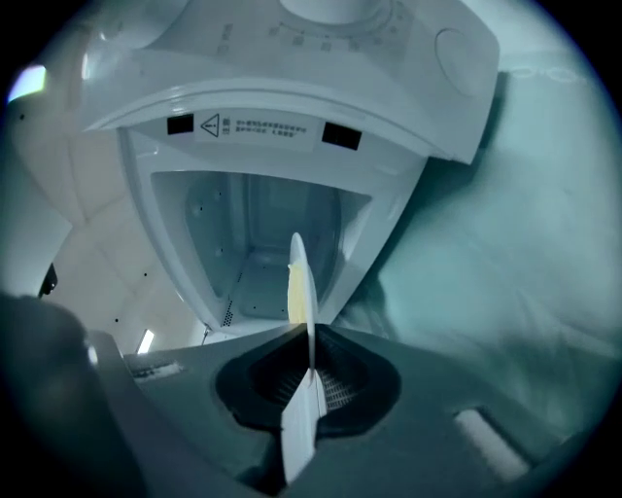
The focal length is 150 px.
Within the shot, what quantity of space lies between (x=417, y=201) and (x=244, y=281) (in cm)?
36.4

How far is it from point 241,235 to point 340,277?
29.0cm

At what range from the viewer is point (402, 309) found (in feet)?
0.385

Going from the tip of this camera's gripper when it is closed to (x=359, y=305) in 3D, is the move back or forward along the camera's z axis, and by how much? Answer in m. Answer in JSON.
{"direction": "forward", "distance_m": 0.085}

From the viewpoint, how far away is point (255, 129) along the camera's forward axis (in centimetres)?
6.2

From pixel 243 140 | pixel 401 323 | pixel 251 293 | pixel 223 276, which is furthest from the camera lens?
pixel 251 293

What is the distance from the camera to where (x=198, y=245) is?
0.506 feet

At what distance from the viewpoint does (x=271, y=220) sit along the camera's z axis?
0.369 m

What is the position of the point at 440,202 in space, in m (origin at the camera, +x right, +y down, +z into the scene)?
(0.101, -0.037, 0.091)

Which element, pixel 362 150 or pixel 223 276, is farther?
pixel 223 276

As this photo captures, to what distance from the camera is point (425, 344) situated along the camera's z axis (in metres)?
0.087

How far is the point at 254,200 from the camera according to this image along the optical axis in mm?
326

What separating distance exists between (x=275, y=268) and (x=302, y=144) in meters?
0.363

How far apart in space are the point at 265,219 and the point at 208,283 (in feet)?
0.735

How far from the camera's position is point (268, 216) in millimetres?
361

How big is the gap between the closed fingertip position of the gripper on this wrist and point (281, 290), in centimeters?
25.5

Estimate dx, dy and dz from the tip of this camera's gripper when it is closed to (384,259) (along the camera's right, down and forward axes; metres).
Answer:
(0.088, -0.042, 0.050)

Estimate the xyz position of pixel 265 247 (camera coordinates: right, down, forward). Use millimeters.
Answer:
(-139, -6, 419)

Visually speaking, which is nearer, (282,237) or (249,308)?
(249,308)

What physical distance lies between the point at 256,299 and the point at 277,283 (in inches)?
2.77

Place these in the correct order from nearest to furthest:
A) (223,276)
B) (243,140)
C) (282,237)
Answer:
(243,140), (223,276), (282,237)

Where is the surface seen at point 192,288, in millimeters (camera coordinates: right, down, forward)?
(-151, 49, 150)

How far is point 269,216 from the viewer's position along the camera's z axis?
362mm

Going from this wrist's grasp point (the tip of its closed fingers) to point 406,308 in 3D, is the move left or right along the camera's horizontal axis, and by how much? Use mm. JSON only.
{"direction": "right", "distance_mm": 91}

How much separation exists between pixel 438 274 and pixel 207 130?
0.178m

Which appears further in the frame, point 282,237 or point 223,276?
point 282,237

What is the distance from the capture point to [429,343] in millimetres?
82
